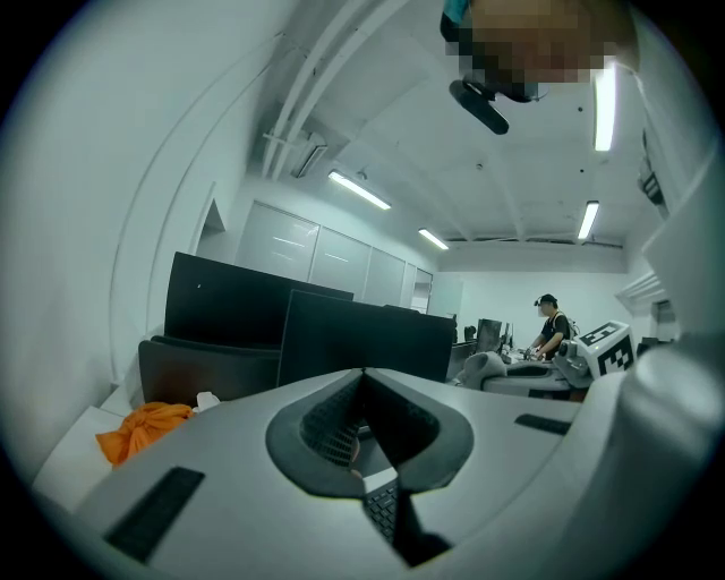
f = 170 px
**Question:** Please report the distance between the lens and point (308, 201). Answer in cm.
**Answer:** 278.0 cm.

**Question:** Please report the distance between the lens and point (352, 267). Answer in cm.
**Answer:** 338.4 cm.

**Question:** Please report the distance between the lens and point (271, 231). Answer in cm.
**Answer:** 246.0 cm.

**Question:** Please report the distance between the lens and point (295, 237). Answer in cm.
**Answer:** 269.3 cm.

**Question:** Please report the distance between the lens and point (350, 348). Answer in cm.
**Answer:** 34.8 cm.

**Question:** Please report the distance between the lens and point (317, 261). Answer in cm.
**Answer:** 294.5 cm.

